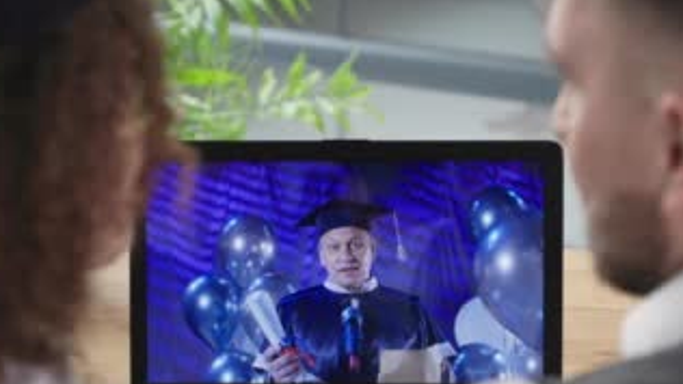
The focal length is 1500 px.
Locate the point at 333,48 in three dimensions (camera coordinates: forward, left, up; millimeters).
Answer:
(5144, 26, 489)

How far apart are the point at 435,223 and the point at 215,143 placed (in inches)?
9.5

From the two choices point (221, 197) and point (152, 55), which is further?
point (221, 197)

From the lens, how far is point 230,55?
2.05 m

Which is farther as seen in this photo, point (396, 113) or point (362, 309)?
point (396, 113)

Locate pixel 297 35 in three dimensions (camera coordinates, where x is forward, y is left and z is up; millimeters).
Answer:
(5206, 153, 539)

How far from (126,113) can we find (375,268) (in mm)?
673

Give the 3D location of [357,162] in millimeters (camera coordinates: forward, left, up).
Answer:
(1553, -17, 30)

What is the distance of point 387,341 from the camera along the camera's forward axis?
154 centimetres

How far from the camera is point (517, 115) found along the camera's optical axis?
15.5 ft

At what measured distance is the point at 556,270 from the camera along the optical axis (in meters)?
1.54

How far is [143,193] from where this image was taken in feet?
3.20

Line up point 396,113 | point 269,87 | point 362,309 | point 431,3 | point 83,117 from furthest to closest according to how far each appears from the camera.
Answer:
1. point 431,3
2. point 396,113
3. point 269,87
4. point 362,309
5. point 83,117

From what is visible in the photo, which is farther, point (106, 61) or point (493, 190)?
point (493, 190)

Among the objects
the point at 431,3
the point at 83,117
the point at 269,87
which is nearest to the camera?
the point at 83,117

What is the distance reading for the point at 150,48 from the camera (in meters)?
0.93

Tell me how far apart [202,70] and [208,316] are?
47 centimetres

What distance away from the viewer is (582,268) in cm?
198

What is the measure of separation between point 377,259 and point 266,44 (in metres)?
3.65

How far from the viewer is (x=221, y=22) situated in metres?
1.99

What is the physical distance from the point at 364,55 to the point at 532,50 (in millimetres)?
584

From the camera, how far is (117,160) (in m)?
0.90

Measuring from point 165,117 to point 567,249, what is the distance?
1.17 metres
